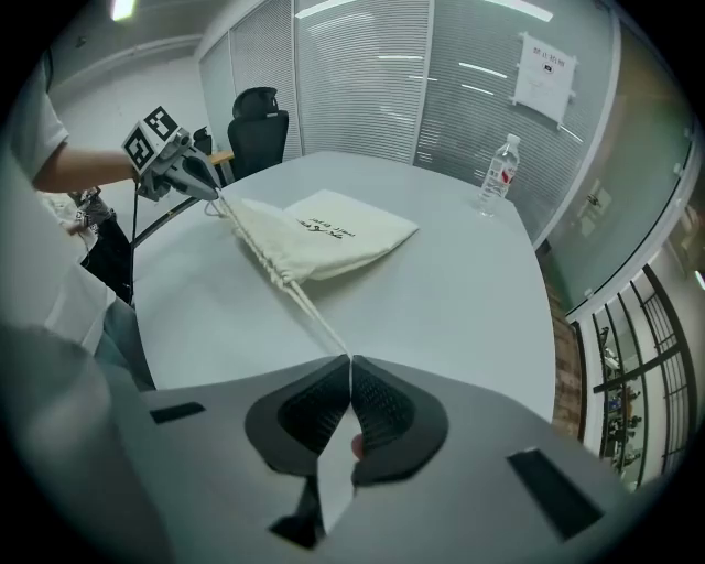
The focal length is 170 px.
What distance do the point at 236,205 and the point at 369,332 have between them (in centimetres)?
27.6

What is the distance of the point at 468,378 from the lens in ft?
0.478

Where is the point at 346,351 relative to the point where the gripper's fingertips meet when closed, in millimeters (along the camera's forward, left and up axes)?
(58, 3, -25)

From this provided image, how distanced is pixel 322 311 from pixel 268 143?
45.02 inches

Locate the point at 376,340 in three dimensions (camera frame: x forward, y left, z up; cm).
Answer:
(17.4, -2.2, -6.9)

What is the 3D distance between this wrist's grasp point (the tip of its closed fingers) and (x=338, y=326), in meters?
0.077

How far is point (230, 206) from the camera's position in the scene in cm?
21.8

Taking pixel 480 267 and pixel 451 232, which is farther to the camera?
pixel 451 232

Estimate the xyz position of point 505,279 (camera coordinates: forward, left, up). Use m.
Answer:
(0.239, -0.267, -0.003)

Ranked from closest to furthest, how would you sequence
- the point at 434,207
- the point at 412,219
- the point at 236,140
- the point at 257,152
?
the point at 412,219
the point at 434,207
the point at 236,140
the point at 257,152

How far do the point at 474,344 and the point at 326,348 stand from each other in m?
0.175

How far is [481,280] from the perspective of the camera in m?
0.236

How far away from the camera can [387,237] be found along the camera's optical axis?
0.277m

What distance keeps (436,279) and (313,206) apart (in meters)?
0.284

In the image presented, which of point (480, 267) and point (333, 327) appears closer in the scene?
point (333, 327)

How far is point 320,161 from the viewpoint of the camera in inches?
25.38

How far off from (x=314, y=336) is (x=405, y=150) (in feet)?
4.347

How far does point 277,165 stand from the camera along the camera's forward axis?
2.060ft

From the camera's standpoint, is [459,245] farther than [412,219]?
No

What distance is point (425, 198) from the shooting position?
0.419 metres

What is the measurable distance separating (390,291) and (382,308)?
0.030m

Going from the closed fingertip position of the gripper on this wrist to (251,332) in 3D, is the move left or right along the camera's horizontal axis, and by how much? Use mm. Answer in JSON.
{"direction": "left", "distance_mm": 115}

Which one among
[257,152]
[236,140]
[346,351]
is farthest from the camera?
[257,152]

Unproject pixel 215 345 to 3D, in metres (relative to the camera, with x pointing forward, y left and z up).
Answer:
(0.155, 0.167, -0.081)

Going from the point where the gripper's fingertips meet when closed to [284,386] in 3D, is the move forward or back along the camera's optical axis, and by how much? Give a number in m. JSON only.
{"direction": "back", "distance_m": 0.044}

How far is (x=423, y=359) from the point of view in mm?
161

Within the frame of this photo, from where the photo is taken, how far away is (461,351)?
16.5 cm
